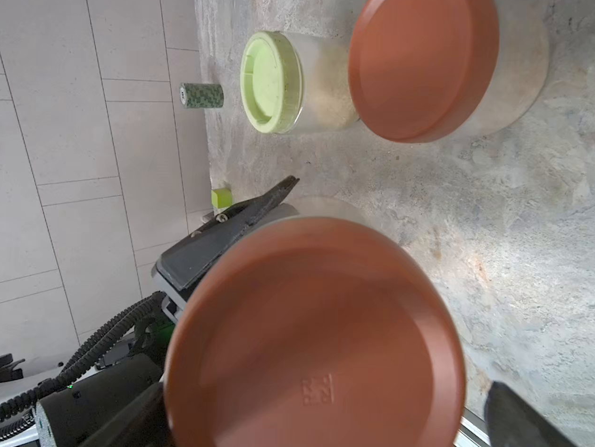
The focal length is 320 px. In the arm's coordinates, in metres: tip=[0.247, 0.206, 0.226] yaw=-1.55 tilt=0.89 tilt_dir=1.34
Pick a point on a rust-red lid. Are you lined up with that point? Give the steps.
Rust-red lid: pixel (316, 356)
Going straight down, the gripper lands at: (325, 396)
Error right in the image: about 0.002 m
Error up in the image: about 0.017 m
Image right, in the arm's axes = (cos(yaw), sin(yaw)) = (cos(-1.55), sin(-1.55)) = (0.021, -1.000)
Image up, in the arm's axes = (-sin(yaw), cos(yaw)) = (1.000, 0.021)
Move = error right * image right + error up * image up = 0.002 * (0.021, -1.000) + 0.017 * (1.000, 0.021) = (0.017, -0.002) m
Target = tip + move = (0.247, 0.206) + (0.017, -0.002) = (0.264, 0.204) m
Length of the move = sqrt(0.017^2 + (-0.002)^2) = 0.017 m
Lined up (within 0.02 m)? 0.017 < 0.02, so yes
